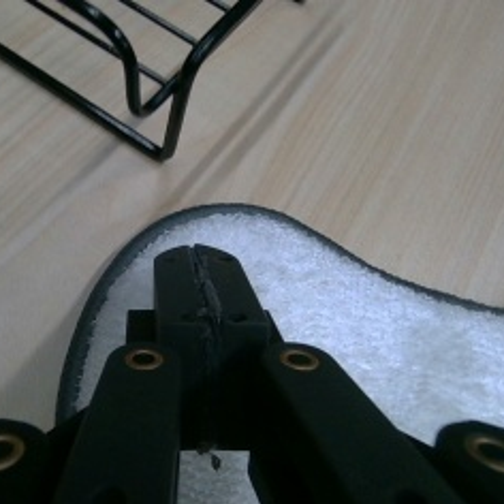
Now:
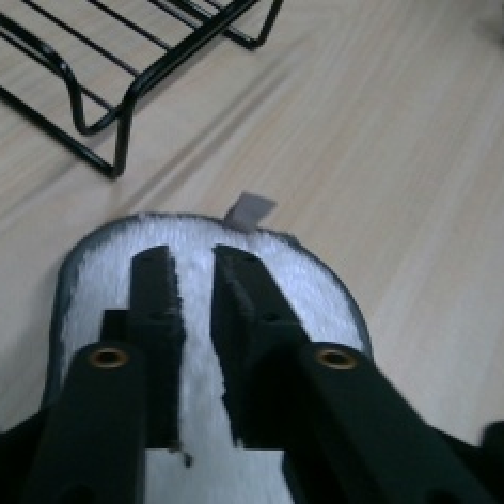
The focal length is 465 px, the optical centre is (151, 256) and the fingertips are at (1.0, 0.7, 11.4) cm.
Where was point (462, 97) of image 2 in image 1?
out of view
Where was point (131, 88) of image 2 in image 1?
[190, 58]
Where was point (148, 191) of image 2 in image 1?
[200, 174]
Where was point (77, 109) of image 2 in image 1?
[133, 85]
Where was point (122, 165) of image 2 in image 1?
[173, 146]
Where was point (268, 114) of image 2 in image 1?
[325, 76]
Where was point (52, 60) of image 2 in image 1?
[101, 26]
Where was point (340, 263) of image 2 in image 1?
[420, 247]
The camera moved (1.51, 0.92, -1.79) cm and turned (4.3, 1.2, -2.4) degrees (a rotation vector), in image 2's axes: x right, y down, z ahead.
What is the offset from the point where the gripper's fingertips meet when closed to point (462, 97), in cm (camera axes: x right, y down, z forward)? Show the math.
Match in image 1: out of view, so can't triangulate
Depth ≈ 23.2 cm
Right of the camera ≈ 15.7 cm
Down from the camera ≈ -8.1 cm
Offset = (right, down, depth) − fingertips = (15.7, -8.1, 23.2) − (1.0, 0.7, 11.4) = (14.7, -8.8, 11.8) cm
Between the fingers? no
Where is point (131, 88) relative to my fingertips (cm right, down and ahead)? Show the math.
Match in image 1: (190, 58)
Lens distortion: small
With the camera's turn undone = (190, 58) rotated by (-4.3, -1.2, 2.4) degrees = (187, 100)
Parallax in x = 187 − 131 = 56 px
Pixels from centre = 187 − 151 = 36 px
Depth = (focal length × move right − pixels from centre × move ahead) ÷ parallax = (465 × 1.51 − 36 × (-1.79)) ÷ 56 = (702.15 − (-64.44)) ÷ 56 = 766.59 ÷ 56 = 13.7 cm
Right of the camera = (x − centre x) × depth ÷ focal length = (131 − 151) × 13.7 ÷ 465 = -0.6 cm
Down from the camera = (y − centre y) × depth ÷ focal length = (88 − 256) × 13.7 ÷ 465 = -4.9 cm
Offset = (right, down, depth) − fingertips = (-0.6, -4.9, 13.7) − (1.0, 0.7, 11.4) = (-1.6, -5.6, 2.3) cm
Between the fingers? no
